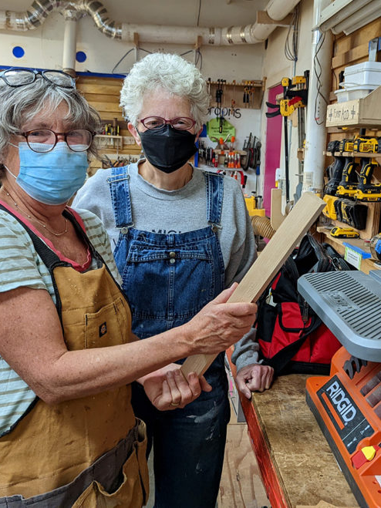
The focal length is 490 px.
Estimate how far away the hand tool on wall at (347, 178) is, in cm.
293.8
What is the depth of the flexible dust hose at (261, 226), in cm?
463.3
